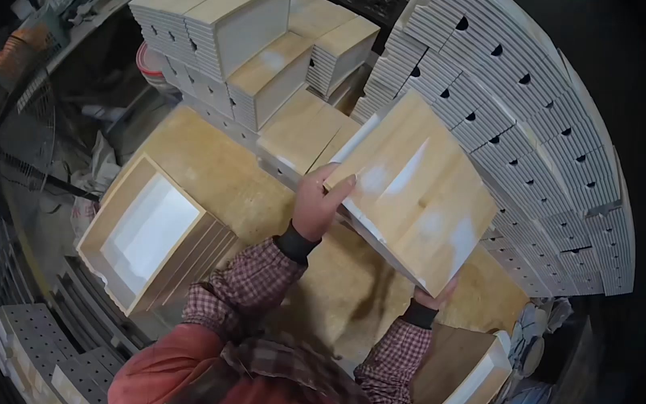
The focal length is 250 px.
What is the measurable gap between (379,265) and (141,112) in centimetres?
157.7

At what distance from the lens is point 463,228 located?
1.102 ft

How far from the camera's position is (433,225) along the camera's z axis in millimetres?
326

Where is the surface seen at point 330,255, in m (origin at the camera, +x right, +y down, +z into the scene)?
(0.021, 0.133, 0.613)

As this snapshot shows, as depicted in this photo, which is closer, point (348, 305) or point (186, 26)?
point (186, 26)

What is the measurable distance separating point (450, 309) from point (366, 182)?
59.1 cm

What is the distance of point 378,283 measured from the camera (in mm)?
615

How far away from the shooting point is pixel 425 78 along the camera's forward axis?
1.196 feet

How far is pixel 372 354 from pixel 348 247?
30.2cm

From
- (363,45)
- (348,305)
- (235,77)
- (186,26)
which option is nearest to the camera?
(186,26)

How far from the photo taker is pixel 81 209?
2.598ft

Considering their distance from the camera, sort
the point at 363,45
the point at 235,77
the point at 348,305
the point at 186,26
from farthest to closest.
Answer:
1. the point at 348,305
2. the point at 363,45
3. the point at 235,77
4. the point at 186,26

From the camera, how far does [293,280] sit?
30.3 centimetres

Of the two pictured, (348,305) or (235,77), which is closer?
(235,77)

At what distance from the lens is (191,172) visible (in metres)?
0.578

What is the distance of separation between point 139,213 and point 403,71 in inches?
20.05

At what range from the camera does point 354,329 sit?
0.572 metres

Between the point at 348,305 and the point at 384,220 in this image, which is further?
the point at 348,305

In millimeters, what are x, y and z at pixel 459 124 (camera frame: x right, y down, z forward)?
(260, -145, 399)

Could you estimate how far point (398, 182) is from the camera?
0.311 m

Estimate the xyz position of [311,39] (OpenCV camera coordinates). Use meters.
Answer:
(-0.015, -0.336, 0.433)

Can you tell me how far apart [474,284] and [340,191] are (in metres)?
0.641

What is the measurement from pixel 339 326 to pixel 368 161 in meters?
0.448
